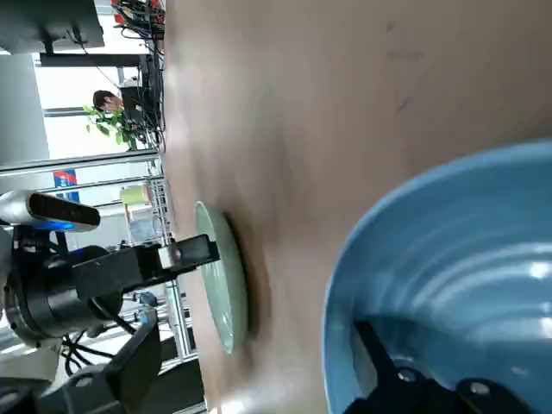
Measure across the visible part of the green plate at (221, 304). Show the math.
Actual span ≈ 17.2 cm
Edge pixels: (207, 204), (239, 345)
Span in the image = √((239 − 207)² + (345 − 204)²) = 145 px
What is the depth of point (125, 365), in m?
0.108
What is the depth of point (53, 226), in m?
0.344
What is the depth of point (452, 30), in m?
0.097
